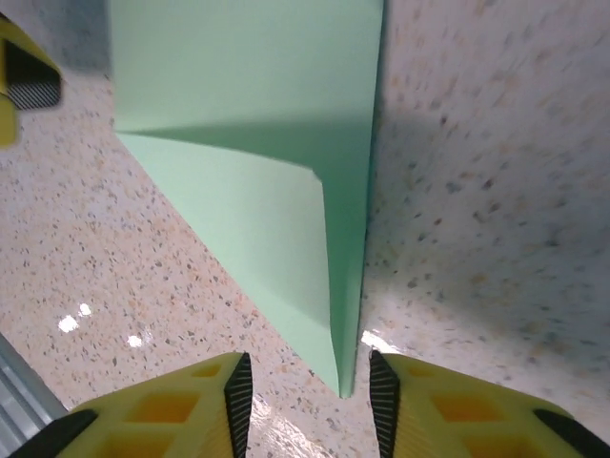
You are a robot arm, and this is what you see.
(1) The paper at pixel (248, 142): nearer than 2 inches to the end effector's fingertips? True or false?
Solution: false
